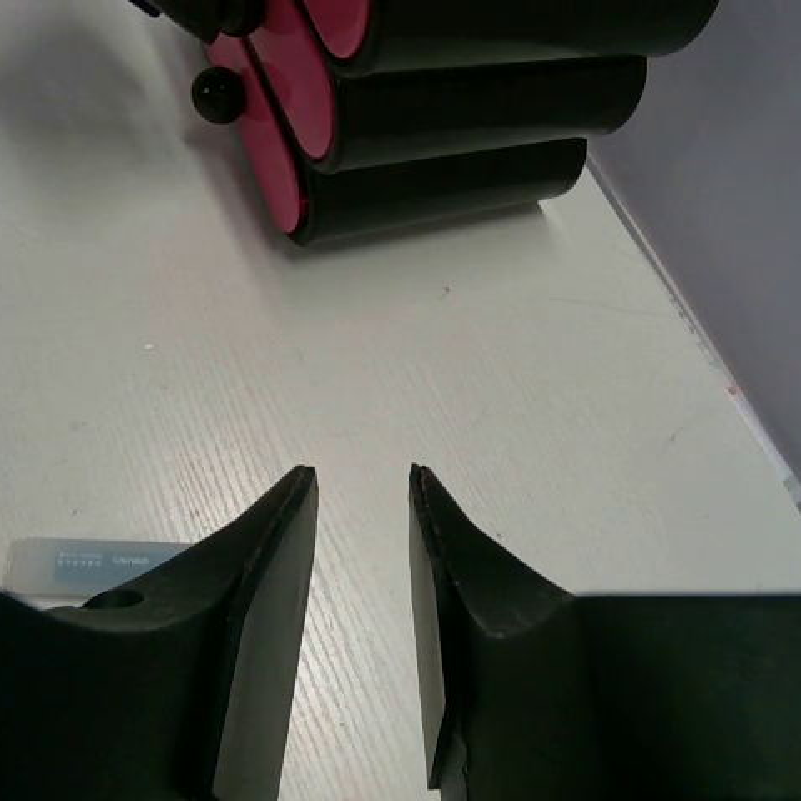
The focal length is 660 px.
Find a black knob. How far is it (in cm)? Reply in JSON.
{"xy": [216, 87], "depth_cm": 36.0}
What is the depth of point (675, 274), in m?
0.498
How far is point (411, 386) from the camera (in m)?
0.373
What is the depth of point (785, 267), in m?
0.425
